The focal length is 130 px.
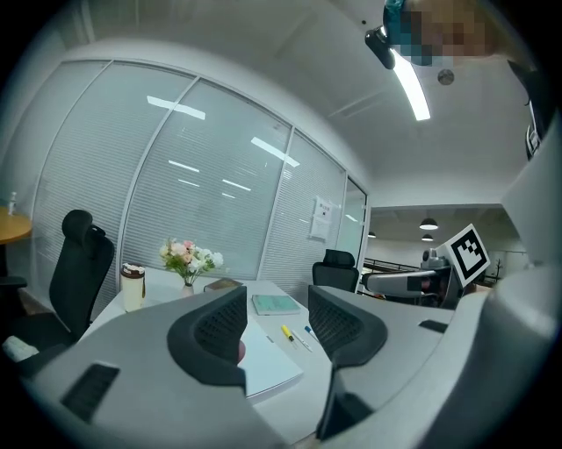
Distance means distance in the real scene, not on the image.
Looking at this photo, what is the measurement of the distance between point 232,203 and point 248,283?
0.679 meters

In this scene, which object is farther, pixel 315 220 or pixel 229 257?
pixel 315 220

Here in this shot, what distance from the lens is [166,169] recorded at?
2.449 ft

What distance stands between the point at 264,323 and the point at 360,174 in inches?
112.68

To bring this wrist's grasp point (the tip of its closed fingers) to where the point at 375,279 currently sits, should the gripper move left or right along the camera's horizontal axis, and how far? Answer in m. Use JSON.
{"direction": "right", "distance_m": 0.121}

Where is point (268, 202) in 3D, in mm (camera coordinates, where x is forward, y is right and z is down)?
(1221, -110, -186)

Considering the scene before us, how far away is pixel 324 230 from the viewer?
1.669 metres

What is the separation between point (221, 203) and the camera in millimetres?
992

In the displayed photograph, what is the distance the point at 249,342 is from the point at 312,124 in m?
2.223

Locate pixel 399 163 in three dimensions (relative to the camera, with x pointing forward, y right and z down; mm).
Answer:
(2348, 2785, -1376)

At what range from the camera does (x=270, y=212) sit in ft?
4.055

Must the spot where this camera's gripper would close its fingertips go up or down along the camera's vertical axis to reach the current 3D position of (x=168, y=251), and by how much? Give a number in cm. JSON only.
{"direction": "down", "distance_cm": 5.3}

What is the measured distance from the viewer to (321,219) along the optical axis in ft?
5.359

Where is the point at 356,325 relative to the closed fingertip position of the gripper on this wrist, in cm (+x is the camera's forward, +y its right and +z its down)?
(-5.5, 3.4, 0.3)

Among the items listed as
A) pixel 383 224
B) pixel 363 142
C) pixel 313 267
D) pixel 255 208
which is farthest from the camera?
pixel 383 224

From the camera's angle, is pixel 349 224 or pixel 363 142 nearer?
pixel 349 224

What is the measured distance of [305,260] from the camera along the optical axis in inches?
58.99

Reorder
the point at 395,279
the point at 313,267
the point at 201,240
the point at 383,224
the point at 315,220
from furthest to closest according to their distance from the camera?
1. the point at 383,224
2. the point at 315,220
3. the point at 313,267
4. the point at 201,240
5. the point at 395,279

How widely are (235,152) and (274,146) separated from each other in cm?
42.5

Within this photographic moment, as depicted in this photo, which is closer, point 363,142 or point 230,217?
point 230,217

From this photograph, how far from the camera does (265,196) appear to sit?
47.52 inches

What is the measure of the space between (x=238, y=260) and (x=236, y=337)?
105.5 cm

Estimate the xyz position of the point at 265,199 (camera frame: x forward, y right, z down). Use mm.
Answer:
(1208, -133, -209)

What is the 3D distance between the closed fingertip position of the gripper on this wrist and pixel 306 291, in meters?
1.653

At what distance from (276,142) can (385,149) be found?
2809 mm

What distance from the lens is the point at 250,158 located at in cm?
111.2

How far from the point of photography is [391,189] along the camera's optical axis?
93.24 inches
